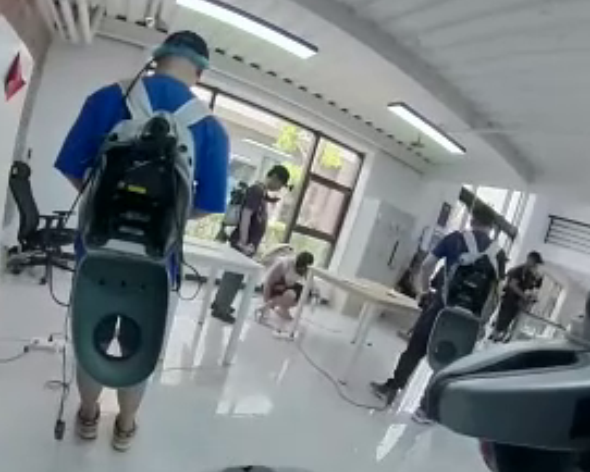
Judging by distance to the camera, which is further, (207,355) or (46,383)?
(207,355)

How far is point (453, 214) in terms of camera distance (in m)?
6.41

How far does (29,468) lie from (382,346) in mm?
4064

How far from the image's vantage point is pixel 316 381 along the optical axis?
246.5 centimetres

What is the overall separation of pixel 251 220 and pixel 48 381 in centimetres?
231.4

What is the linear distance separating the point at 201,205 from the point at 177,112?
0.31 metres

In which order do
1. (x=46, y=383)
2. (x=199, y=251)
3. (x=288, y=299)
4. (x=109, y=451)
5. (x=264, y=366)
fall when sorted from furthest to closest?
(x=288, y=299), (x=264, y=366), (x=199, y=251), (x=46, y=383), (x=109, y=451)

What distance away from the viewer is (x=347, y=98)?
4662 mm

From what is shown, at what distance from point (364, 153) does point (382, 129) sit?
478mm

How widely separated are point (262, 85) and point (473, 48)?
2.69 meters

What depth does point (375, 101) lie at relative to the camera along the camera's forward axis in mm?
4435

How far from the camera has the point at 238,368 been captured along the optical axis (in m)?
2.22

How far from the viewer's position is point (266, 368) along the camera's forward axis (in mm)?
2392

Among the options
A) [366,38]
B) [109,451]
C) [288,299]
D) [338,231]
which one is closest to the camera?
[109,451]

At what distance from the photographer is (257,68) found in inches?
172.72

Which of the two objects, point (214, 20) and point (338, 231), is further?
point (338, 231)

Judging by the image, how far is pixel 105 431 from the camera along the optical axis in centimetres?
111.9

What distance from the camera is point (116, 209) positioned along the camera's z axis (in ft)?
3.12

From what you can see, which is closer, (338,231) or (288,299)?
(288,299)

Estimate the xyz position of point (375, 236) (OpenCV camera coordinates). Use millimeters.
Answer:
(1308, -20, 5462)

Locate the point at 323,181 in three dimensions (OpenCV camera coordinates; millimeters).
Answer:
(452, -869, 5397)

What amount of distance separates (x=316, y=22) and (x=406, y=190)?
3649 millimetres

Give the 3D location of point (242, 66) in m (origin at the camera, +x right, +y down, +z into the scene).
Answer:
(-0.628, -2.283, 4.308)
